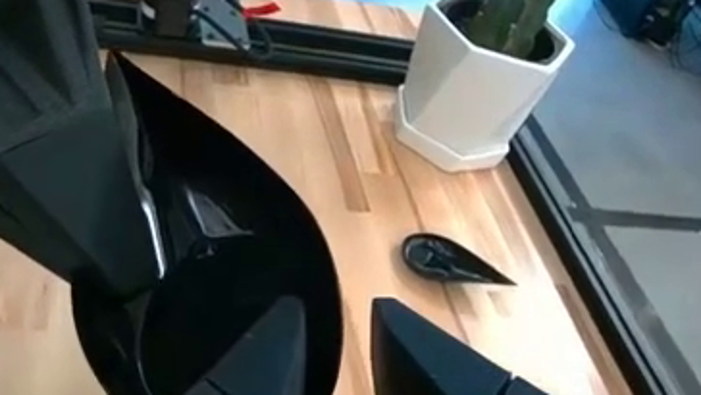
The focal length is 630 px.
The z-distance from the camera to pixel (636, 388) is 52 cm.
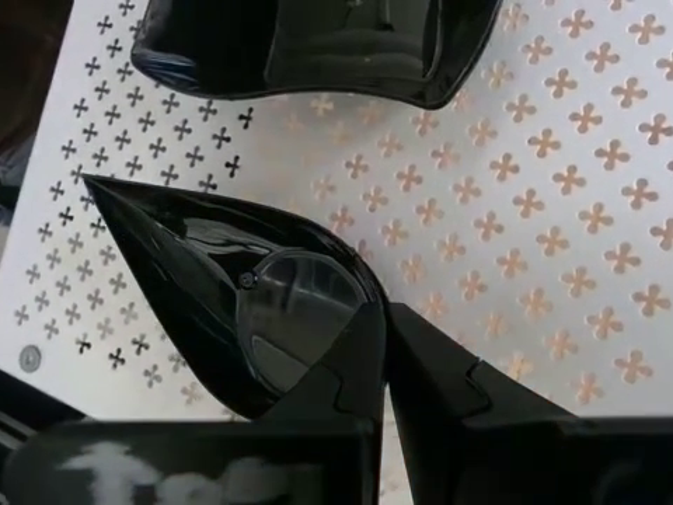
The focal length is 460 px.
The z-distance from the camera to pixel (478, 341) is 12 cm.
